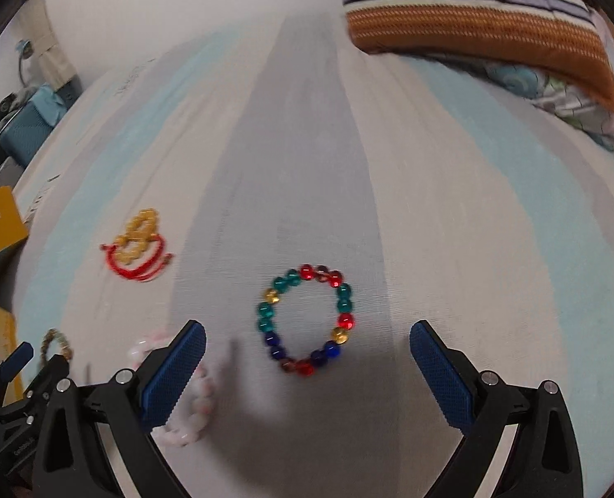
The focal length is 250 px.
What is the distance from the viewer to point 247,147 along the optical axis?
0.25 meters

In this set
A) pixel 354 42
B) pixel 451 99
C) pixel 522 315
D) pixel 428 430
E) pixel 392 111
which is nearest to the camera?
pixel 428 430

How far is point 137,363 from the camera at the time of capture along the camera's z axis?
0.13 meters

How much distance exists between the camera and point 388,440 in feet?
0.34

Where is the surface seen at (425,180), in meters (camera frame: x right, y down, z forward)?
(0.103, -0.060, 0.198)

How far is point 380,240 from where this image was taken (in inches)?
6.73

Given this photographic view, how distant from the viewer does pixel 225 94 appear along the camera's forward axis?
35.1 centimetres

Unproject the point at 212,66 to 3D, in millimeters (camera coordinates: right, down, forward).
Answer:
(-225, -436, 458)

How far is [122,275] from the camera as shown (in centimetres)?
17.6

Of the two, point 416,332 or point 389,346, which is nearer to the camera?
point 416,332

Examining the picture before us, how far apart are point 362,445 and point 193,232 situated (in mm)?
192

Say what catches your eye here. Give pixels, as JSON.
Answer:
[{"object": "multicolour glass bracelet", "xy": [306, 320]}]

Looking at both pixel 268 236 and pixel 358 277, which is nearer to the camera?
pixel 358 277

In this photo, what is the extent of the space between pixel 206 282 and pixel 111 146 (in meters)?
0.39

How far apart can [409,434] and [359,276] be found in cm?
10.3

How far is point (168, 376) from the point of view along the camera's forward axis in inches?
2.83

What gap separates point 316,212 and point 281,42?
0.58 metres

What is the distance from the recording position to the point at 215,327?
0.15m
